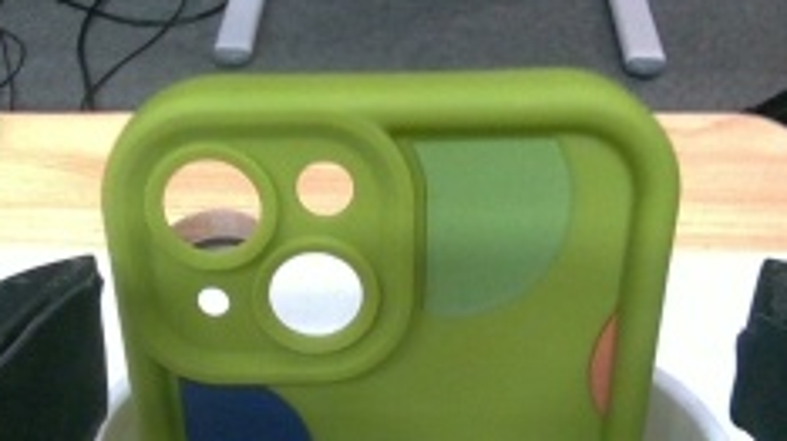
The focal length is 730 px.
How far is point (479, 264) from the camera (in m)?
0.102
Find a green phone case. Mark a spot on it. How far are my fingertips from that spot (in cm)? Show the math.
Where the fingertips would meet: pixel (402, 296), depth ≈ 11.2 cm
Green phone case: pixel (398, 358), depth ≈ 10.7 cm
Forward = object depth - fingertip depth = 10.7 - 11.2 = -0.5 cm
Right of the fingertips ≈ -0.1 cm
Down from the fingertips ≈ 0.9 cm
Straight-line distance = sqrt(forward^2 + right^2 + down^2) = sqrt((-0.5)^2 + (-0.1)^2 + 0.9^2) = 1.0 cm
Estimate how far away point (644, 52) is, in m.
1.325
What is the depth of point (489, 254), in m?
0.101
